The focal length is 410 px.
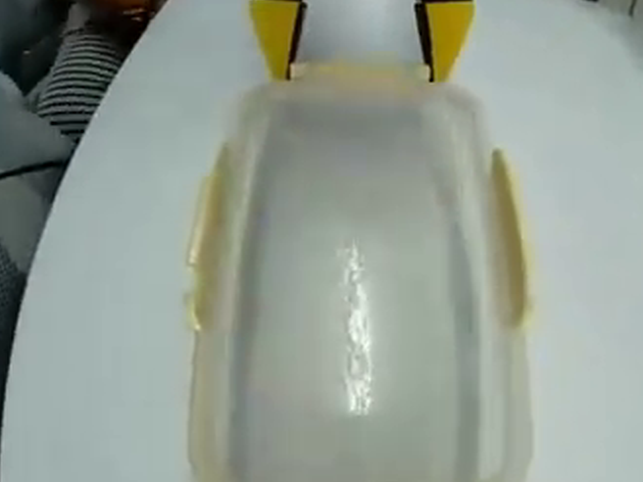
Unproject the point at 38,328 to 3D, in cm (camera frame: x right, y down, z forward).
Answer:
(-16.4, 3.9, 19.6)

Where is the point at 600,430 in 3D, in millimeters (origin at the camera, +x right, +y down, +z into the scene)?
(135, 83, 151)

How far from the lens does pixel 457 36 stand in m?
0.16

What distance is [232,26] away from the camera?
12.52 inches

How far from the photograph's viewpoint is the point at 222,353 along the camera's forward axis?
177 millimetres

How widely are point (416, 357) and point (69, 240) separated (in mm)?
210

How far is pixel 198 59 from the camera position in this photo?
29.6 centimetres

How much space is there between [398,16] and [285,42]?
0.19 meters

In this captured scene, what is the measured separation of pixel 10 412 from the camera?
0.17 metres

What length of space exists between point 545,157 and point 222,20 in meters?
0.28

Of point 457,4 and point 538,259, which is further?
point 538,259

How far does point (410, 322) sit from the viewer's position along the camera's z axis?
0.580 ft

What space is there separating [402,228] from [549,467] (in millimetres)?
135

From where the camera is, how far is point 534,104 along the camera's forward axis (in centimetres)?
25.4

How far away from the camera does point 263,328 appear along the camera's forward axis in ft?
0.59

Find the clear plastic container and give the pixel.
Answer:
[355,294]

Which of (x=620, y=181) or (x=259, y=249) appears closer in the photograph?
(x=259, y=249)
